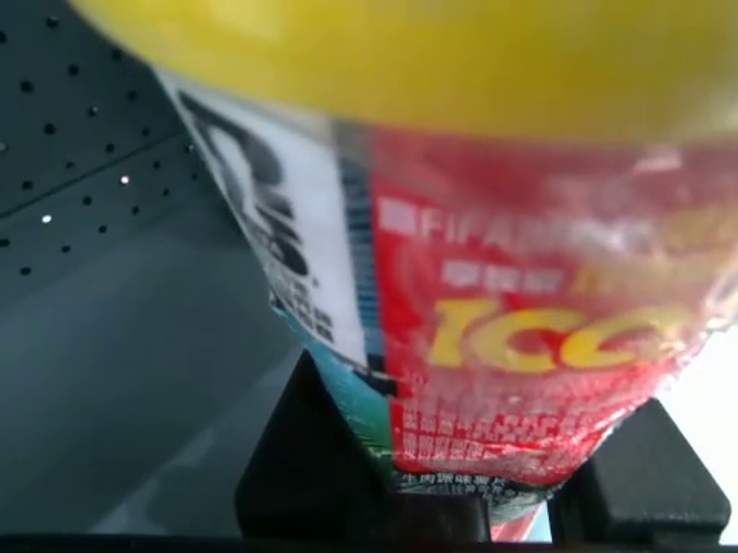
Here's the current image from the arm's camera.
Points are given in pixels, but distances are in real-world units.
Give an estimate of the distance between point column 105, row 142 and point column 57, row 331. 4.5 inches.
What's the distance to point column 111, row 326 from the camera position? 12.2 inches.
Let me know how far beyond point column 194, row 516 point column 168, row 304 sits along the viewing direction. 3.0 inches.
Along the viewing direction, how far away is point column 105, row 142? 12.5 inches.
